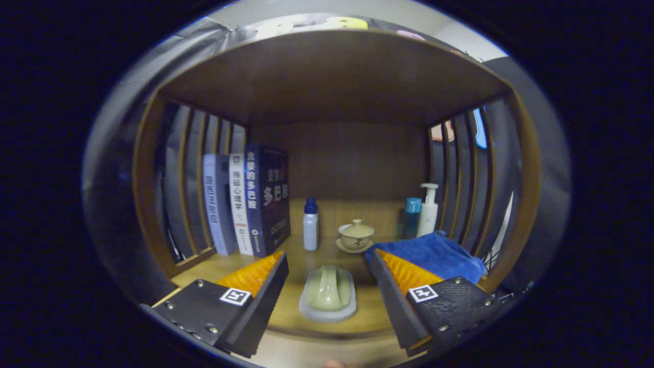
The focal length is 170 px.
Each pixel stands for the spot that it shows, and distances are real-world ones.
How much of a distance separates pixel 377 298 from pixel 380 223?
0.28 m

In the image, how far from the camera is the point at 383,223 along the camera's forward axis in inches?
18.02

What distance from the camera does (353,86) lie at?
229 mm

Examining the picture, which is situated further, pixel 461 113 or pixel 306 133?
pixel 306 133

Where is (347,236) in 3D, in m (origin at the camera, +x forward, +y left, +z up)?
(0.341, -0.035, -0.112)

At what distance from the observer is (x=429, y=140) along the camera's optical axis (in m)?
0.39

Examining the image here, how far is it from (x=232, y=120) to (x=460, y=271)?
0.60 m

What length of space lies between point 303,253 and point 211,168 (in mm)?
292

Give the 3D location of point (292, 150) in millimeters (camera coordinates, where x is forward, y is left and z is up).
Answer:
(449, 111, 130)

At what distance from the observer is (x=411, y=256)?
0.758 ft

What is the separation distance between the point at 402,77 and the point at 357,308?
39.6 centimetres

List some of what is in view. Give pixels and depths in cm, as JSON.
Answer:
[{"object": "blue cloth", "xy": [434, 253], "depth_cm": 23.0}, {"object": "white pump bottle", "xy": [427, 210], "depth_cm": 34.5}, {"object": "blue cap", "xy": [310, 206], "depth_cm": 36.7}, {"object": "bench", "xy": [306, 255], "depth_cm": 34.9}, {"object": "green scrub brush", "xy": [327, 294], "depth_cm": 16.7}, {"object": "wooden cabinet", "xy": [332, 72], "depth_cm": 18.5}]

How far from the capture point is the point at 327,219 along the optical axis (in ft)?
1.53

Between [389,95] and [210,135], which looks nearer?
[389,95]

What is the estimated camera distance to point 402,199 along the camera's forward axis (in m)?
0.44

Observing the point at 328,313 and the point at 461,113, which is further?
the point at 461,113

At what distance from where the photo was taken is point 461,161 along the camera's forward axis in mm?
263

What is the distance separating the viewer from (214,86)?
16.9 centimetres
